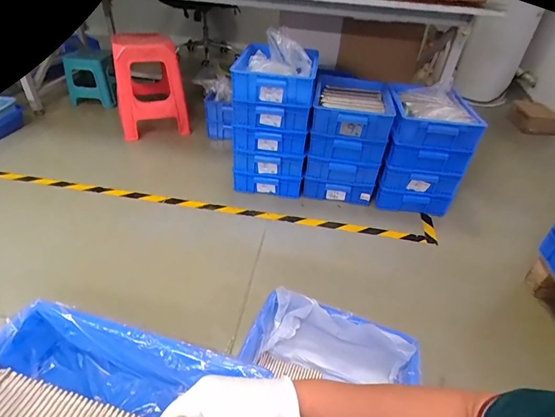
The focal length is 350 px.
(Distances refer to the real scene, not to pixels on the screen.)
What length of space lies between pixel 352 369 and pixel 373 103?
956 millimetres

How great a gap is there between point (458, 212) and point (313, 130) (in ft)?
2.060

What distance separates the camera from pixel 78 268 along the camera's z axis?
3.958ft

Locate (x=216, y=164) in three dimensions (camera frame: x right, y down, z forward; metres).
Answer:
(-0.296, -0.211, 1.682)

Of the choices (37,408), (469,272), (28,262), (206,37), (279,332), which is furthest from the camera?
(206,37)

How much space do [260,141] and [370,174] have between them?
0.452 m

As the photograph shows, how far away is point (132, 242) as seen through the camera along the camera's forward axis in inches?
48.54

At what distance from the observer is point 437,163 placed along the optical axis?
1.289 meters

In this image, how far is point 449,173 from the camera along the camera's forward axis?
1318 mm

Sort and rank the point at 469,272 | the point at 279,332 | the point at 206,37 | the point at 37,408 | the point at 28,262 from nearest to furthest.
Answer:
the point at 37,408, the point at 279,332, the point at 28,262, the point at 469,272, the point at 206,37

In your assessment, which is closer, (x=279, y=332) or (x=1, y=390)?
(x=1, y=390)

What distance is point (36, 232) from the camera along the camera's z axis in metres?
1.245

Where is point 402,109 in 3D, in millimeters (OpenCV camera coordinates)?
(445, -351, 1232)

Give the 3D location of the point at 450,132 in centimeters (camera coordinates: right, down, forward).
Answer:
(62.0, -27.3, 124.3)

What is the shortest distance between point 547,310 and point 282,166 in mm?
1035

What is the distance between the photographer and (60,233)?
126.0cm

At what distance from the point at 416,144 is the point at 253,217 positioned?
2.139 ft

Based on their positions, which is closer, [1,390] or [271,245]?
[1,390]

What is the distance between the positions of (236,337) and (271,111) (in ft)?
2.458

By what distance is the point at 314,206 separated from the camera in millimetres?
1449

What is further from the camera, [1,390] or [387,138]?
[387,138]

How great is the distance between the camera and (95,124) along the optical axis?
1.884 metres

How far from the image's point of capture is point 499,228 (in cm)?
132.0
